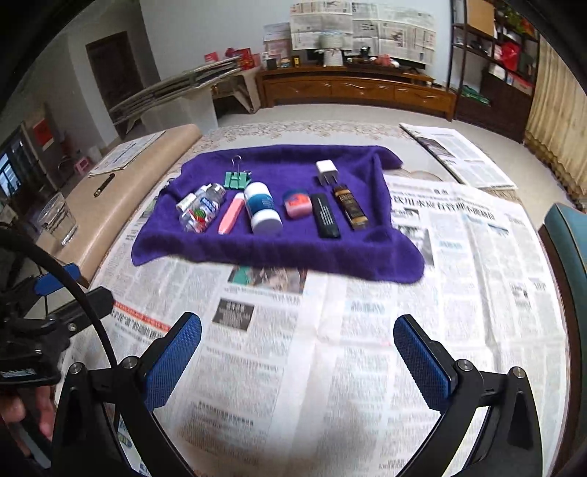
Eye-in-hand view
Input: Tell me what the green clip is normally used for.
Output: It is used to hold sheets of paper or other thin items together.
Input: What is the distance between the camera and the point at (468, 262)? Roughly is fine.
Output: 23 centimetres.
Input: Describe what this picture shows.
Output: A gripper with two dark jaws is held over a newspaper-covered surface in a room, where a purple cloth holds an assortment of small items such as bottles, a green clip and a black remote-like object.
Input: What is the distance between the camera and the point at pixel (296, 203)? Roughly is fine.
Output: Around 28 centimetres.
Input: The purple towel at pixel (278, 250) is how far from the camera? Roughly is fine.
Output: I'd estimate 23 centimetres.
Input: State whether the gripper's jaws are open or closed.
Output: Open, holding nothing
